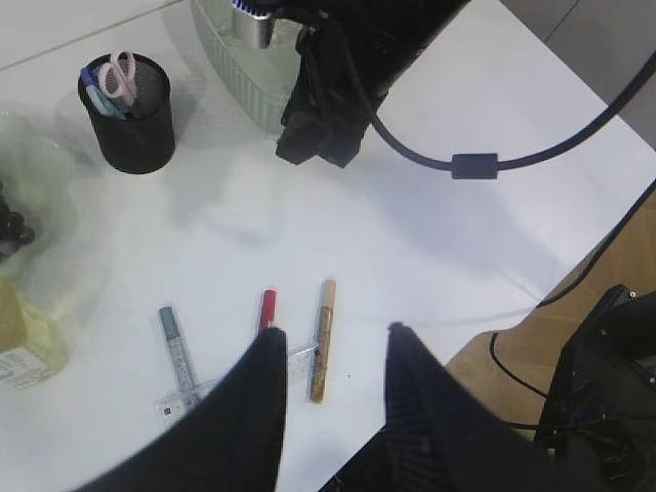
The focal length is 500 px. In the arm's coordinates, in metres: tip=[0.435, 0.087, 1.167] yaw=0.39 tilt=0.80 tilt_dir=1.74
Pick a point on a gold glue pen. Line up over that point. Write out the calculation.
Gold glue pen: at (325, 339)
Where the gripper would land: (238, 426)
Error right in the image ≈ 0.081 m
Error up in the image ≈ 0.084 m
Image right, in the arm's axes = (cos(yaw), sin(yaw)) = (cos(0.39), sin(0.39)) = (0.925, 0.380)
Image up, in the arm's axes = (-sin(yaw), cos(yaw)) = (-0.380, 0.925)
Move = error right × image right + error up × image up = 0.081 × (0.925, 0.380) + 0.084 × (-0.380, 0.925) = (0.043, 0.108) m
Goal = tip + move = (0.435, 0.087) + (0.043, 0.108) = (0.478, 0.195) m
Length of the move = √(0.043² + 0.108²) = 0.116 m
Already lined up (within 0.02 m)? 0.116 ≥ 0.02, so no
